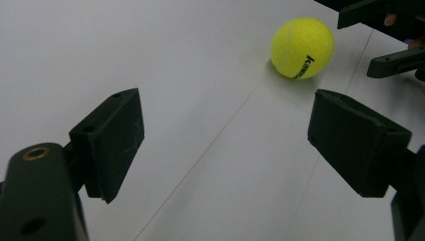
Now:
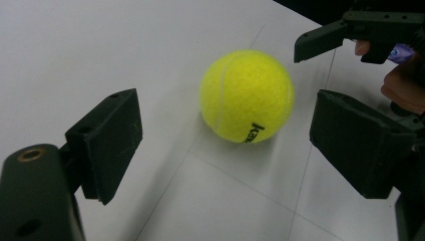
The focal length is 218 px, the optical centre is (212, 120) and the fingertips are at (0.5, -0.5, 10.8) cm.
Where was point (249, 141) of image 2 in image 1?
[302, 72]
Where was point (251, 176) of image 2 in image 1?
[302, 102]
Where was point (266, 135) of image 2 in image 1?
[314, 71]
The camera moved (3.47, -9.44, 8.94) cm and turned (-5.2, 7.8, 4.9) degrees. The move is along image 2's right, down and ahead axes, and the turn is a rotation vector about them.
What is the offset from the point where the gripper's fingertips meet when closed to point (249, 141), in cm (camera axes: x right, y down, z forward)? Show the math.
Match in image 1: (302, 72)
Lens distortion: small
With the camera's turn undone = (302, 72) rotated by (5.2, -7.8, -4.9) degrees = (266, 47)
Shift in y = 47 - 141 = -94 px
Pixels from centre = 47 - 120 = -73 px
Depth = (focal length · move down - pixels from centre · move ahead) / shift = (218 · (-9.44) - (-73) · 8.94) / (-94) = (-2057.92 - (-652.62)) / (-94) = -1405.3 / (-94) = 14.9 cm
Right of the camera = (x - centre x) · depth / focal length = (249 - 212) · 14.9 / 218 = 2.5 cm
Down from the camera = (y - centre y) · depth / focal length = (141 - 120) · 14.9 / 218 = 1.4 cm
From the fingertips = (right, down, depth) - fingertips = (2.5, 1.4, 14.9) - (0.5, -0.5, 10.8) = (2.0, 1.9, 4.1) cm
Between the fingers? no
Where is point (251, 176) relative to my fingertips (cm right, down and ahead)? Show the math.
Match in image 1: (302, 102)
Lens distortion: small
With the camera's turn undone = (302, 102) rotated by (5.2, -7.8, -4.9) degrees = (267, 77)
Shift in y = 77 - 176 = -99 px
Pixels from centre = 77 - 120 = -43 px
Depth = (focal length · move down - pixels from centre · move ahead) / shift = (218 · (-9.44) - (-43) · 8.94) / (-99) = (-2057.92 - (-384.42)) / (-99) = -1673.5 / (-99) = 16.9 cm
Right of the camera = (x - centre x) · depth / focal length = (251 - 212) · 16.9 / 218 = 3.0 cm
Down from the camera = (y - centre y) · depth / focal length = (176 - 120) · 16.9 / 218 = 4.3 cm
From the fingertips = (right, down, depth) - fingertips = (3.0, 4.3, 16.9) - (0.5, -0.5, 10.8) = (2.5, 4.8, 6.1) cm
Between the fingers? no
